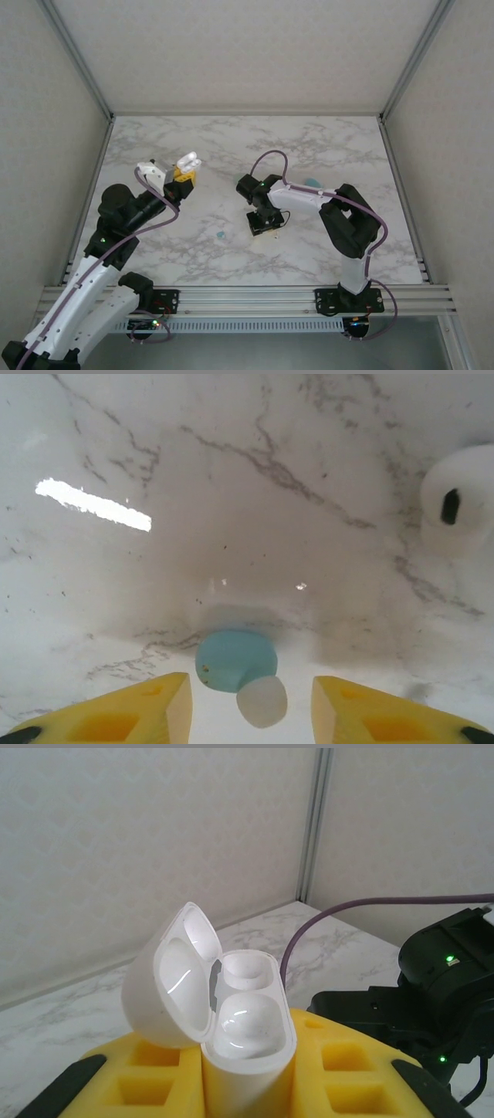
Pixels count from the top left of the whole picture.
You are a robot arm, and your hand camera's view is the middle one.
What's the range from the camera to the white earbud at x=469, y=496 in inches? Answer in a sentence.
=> The white earbud at x=469, y=496 sits about 2.4 inches away.
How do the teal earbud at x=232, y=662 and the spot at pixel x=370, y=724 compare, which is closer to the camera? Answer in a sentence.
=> That's the spot at pixel x=370, y=724.
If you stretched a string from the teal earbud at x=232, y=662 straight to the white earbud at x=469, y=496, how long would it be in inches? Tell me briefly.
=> Around 2.5 inches.
